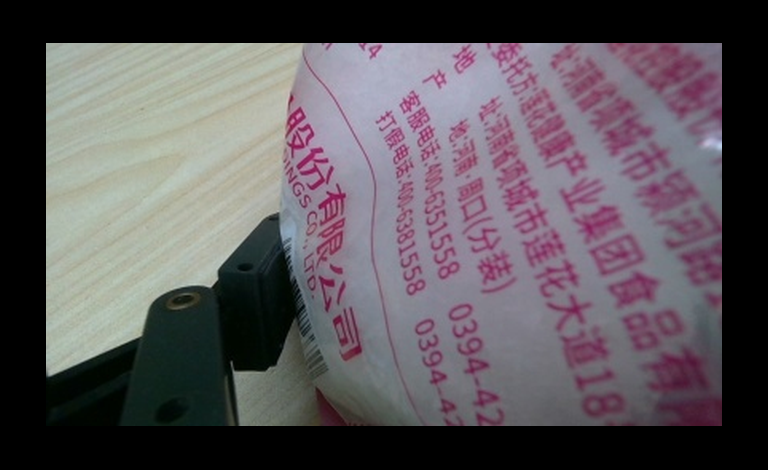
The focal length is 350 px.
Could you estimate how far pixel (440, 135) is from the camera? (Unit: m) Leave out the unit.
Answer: 0.064
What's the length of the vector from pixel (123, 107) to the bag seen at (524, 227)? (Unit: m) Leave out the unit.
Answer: 0.164
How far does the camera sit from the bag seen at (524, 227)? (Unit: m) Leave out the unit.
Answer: 0.049
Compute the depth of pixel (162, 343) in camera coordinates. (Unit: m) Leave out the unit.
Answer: 0.061
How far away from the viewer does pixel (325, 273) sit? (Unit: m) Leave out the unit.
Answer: 0.072
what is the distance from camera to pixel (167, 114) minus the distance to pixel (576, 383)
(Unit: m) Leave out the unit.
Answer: 0.096
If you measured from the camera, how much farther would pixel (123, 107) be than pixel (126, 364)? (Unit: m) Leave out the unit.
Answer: 0.076
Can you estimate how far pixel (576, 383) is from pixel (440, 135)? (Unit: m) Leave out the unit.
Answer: 0.045
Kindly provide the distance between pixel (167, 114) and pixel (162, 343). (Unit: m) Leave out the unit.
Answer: 0.114
